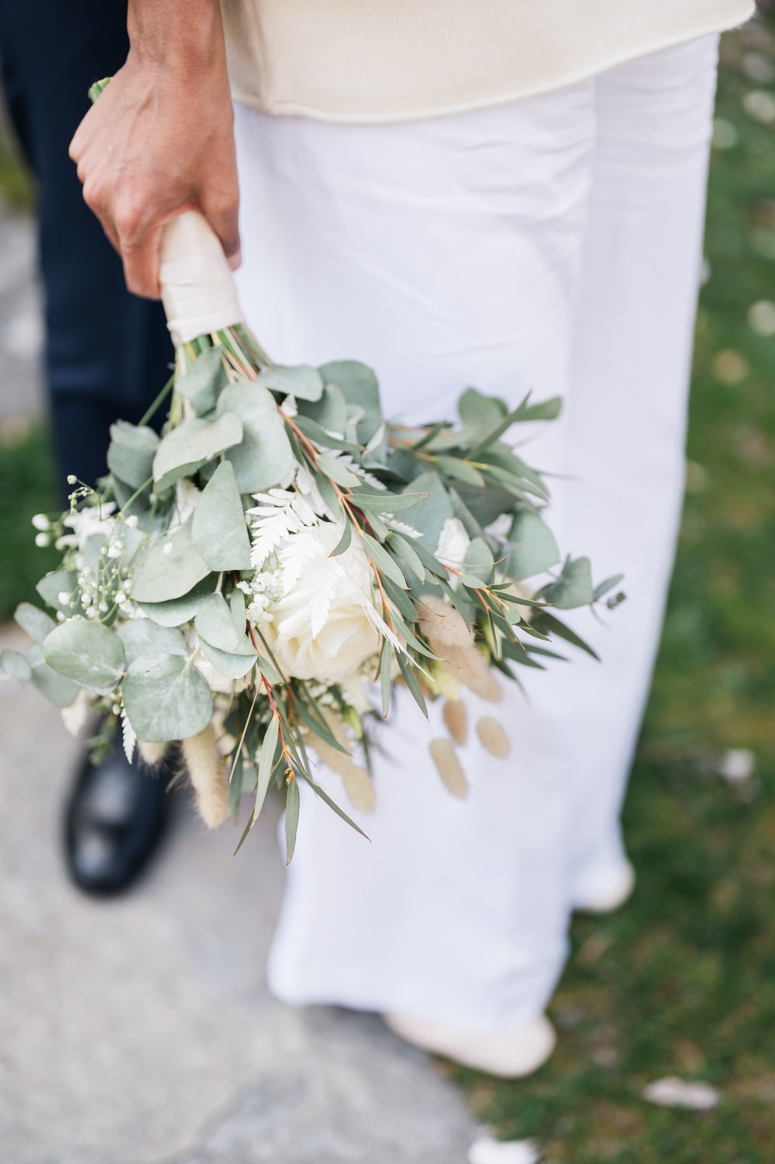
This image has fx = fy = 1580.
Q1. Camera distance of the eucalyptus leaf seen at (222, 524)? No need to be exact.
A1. Around 98 cm

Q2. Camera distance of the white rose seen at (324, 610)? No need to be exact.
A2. Around 95 cm

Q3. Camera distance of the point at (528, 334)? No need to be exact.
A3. Around 116 cm

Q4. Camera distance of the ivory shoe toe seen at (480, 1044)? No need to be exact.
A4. Around 145 cm

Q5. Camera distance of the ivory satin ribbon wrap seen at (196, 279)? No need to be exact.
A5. Around 105 cm

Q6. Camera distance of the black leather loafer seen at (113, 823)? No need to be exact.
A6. Around 157 cm

